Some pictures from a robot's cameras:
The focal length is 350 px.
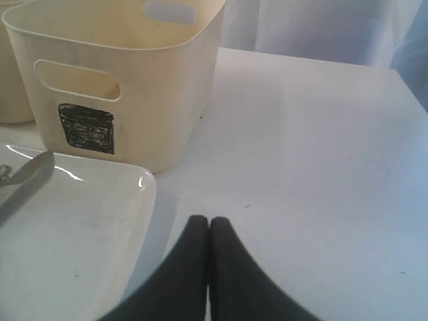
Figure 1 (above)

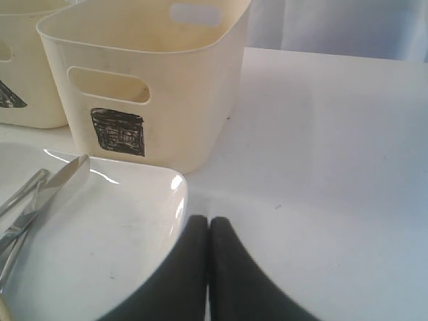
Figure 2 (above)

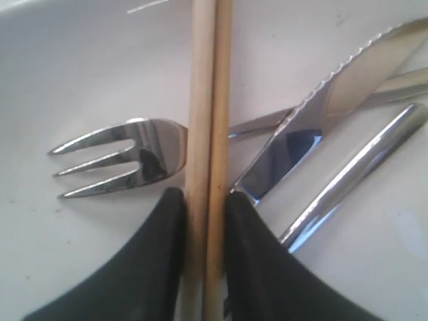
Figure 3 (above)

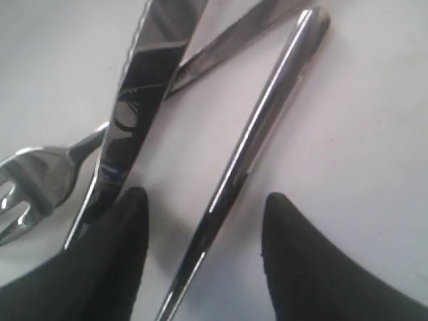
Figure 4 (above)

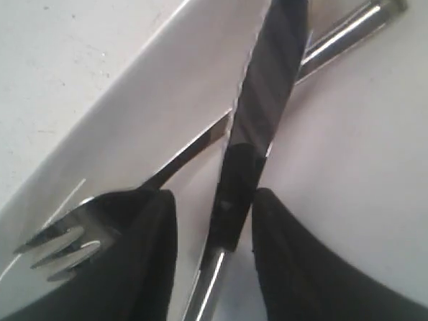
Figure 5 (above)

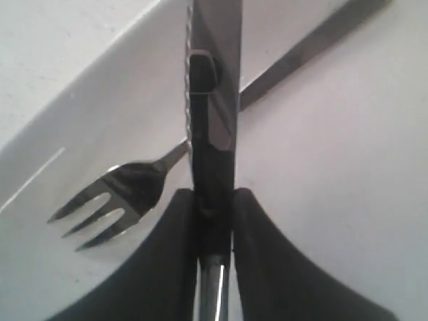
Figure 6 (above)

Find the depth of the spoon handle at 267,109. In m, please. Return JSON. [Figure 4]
{"answer_m": 0.121}

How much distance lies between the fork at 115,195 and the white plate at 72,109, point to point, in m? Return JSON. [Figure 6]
{"answer_m": 0.044}

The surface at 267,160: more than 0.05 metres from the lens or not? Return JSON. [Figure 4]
{"answer": true}

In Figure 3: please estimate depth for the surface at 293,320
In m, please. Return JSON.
{"answer_m": 0.066}

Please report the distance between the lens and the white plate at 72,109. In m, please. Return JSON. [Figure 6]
{"answer_m": 0.163}

